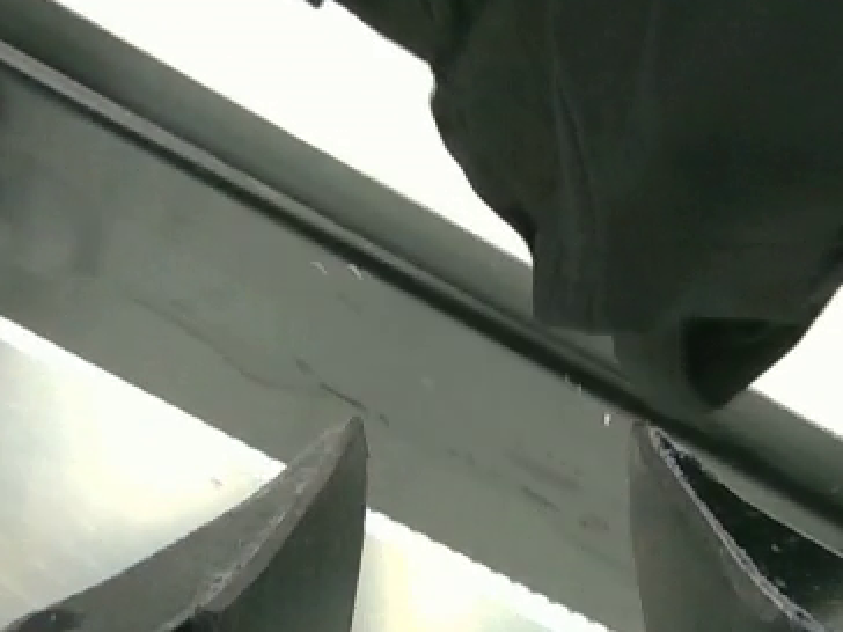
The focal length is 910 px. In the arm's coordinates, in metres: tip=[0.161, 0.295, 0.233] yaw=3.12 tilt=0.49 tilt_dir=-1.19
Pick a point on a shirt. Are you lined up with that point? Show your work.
Shirt: at (765, 15)
Where the gripper would land: (615, 143)
Offset right in the image: about 0.047 m
Offset up in the image: about 0.054 m
Image right, in the arm's axes = (cos(yaw), sin(yaw)) = (cos(3.12), sin(3.12)) = (-1.000, 0.022)
Image up, in the arm's axes = (-sin(yaw), cos(yaw)) = (-0.022, -1.000)
Move = offset right * image right + offset up * image up = 0.047 * (-1.000, 0.022) + 0.054 * (-0.022, -1.000) = (-0.048, -0.053) m
Target = tip + move = (0.161, 0.295) + (-0.048, -0.053) = (0.113, 0.242) m
Distance to move = sqrt((-0.048)^2 + (-0.053)^2) = 0.072 m
Lined up (within 0.02 m)? 0.072 >= 0.02, so no
